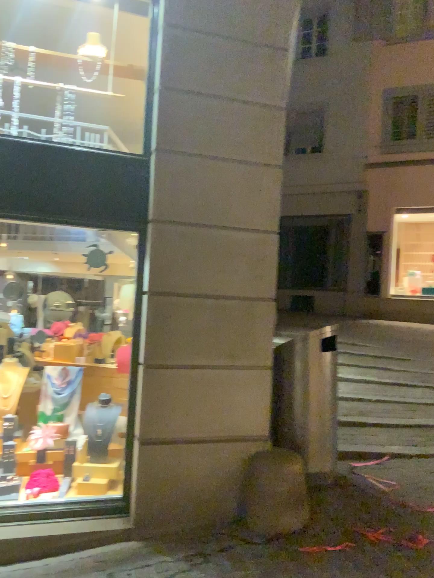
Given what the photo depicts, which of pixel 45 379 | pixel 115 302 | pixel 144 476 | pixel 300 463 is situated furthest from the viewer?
pixel 45 379

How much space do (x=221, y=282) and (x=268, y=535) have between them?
1.61 m

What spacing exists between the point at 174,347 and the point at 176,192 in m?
1.03

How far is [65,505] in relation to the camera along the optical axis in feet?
10.0

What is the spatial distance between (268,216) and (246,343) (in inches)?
35.1

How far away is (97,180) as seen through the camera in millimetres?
3180

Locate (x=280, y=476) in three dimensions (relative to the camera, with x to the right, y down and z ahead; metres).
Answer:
(0.42, 1.26, 3.14)

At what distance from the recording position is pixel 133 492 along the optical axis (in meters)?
3.06

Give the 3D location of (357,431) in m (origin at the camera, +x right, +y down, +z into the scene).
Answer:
(1.32, 1.39, 4.51)

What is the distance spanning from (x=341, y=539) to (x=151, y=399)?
143 cm

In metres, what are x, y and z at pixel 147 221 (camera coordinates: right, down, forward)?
(-0.45, -0.40, 3.14)

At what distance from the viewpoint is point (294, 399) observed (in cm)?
356

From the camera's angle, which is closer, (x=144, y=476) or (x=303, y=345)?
(x=144, y=476)

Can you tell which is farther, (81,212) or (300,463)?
(300,463)

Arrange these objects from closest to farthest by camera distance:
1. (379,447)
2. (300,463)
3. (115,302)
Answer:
(115,302)
(300,463)
(379,447)

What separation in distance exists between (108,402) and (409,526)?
2.15 m

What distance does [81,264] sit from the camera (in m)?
3.20

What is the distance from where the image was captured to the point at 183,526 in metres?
3.11

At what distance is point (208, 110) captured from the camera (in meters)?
3.25

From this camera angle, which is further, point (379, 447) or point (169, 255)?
point (379, 447)

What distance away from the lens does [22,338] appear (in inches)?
121

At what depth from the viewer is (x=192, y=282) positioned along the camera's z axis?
3201 millimetres

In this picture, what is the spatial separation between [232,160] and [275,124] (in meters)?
0.43
